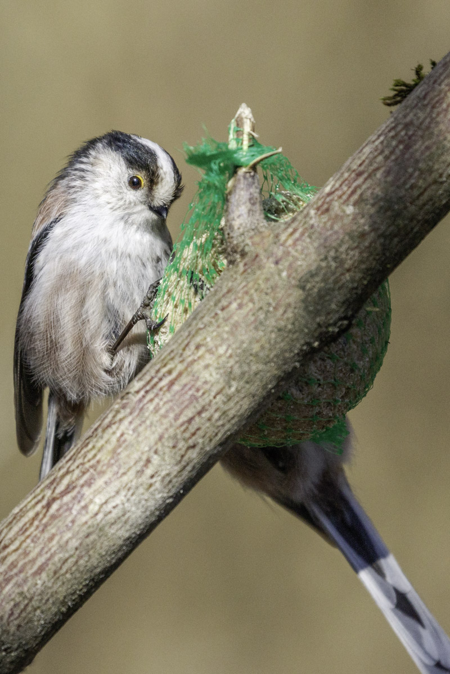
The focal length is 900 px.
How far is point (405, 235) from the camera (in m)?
0.175
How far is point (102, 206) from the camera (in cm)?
26.5
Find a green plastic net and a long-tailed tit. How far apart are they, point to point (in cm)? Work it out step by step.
Green plastic net: at (208, 263), depth ≈ 19.9 cm
Long-tailed tit: at (90, 284), depth ≈ 25.7 cm
Gap across the image ≈ 3.5 cm
Depth gap = 25.7 − 19.9 = 5.8 cm
Distance = √(gap across the image² + depth gap²) = √(3.5² + 5.8²) = 6.8 cm
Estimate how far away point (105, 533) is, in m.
0.179
